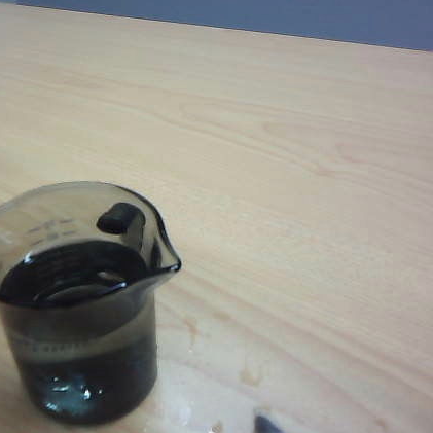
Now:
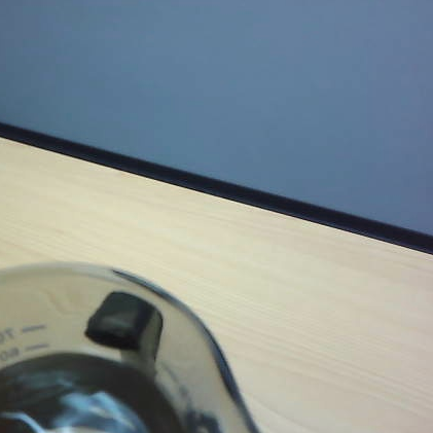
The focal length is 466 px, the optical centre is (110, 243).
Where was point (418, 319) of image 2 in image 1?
out of view
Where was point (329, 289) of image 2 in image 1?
out of view
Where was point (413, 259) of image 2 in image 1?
out of view
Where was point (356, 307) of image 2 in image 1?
out of view
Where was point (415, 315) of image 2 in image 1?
out of view
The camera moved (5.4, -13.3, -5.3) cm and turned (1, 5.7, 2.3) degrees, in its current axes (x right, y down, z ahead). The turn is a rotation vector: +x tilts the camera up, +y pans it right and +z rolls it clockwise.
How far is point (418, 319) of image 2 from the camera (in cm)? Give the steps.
In image 1: out of view, so can't triangulate
Depth by eye: about 35.8 cm
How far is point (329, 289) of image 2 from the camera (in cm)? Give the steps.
In image 1: out of view, so can't triangulate
Depth by eye: about 38.7 cm
